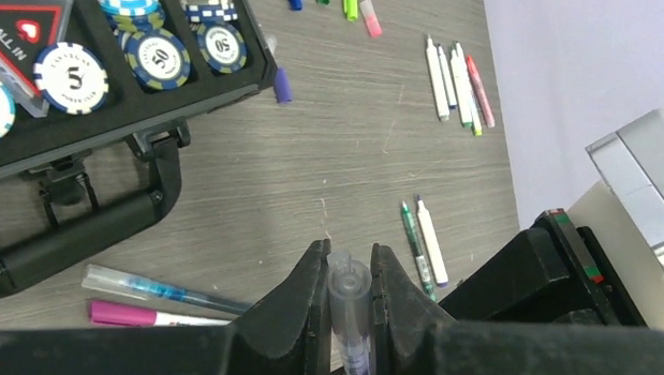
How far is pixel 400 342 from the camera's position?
6.9cm

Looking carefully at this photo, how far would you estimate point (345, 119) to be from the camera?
18.68 inches

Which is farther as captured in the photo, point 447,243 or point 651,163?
point 447,243

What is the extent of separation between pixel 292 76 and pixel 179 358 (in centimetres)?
42.1

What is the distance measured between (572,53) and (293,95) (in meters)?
0.441

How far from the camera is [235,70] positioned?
0.342 metres

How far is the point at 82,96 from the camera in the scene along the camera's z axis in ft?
0.895

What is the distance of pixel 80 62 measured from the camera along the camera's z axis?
272 mm

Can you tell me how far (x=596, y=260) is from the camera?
6.38 inches

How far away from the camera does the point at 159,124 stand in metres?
0.295

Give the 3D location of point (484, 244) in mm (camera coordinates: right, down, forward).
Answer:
(206, 78, 613)

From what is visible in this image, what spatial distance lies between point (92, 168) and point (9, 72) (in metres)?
0.083

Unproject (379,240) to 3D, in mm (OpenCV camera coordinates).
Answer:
(50, 56, 482)

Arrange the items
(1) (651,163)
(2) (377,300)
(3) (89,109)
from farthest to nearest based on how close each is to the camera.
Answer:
(3) (89,109) > (1) (651,163) > (2) (377,300)

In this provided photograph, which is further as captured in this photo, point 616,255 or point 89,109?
point 89,109

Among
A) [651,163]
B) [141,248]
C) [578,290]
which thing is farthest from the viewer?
[141,248]

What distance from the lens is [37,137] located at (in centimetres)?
25.1

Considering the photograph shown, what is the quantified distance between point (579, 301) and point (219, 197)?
0.278 metres

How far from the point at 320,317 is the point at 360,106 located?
415 millimetres

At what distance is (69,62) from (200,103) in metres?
0.077

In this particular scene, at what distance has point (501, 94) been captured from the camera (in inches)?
28.07

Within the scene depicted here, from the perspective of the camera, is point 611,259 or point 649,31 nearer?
point 611,259

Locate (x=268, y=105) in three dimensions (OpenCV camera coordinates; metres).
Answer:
(-0.055, -0.072, 0.415)
